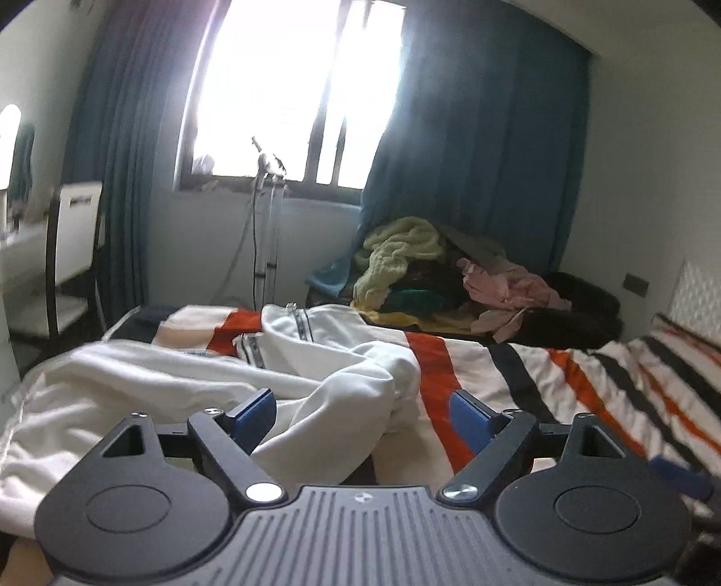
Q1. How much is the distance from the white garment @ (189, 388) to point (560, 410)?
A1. They're about 69.5 cm apart.

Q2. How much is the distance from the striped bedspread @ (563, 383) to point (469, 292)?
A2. They're about 77.9 cm apart.

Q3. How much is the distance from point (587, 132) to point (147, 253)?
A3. They're about 286.5 cm apart.

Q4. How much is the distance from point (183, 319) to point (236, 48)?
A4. They're about 176.5 cm apart.

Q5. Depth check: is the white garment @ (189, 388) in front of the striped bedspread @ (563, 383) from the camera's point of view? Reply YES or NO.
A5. YES

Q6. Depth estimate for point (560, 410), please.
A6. It's 61.7 cm away.

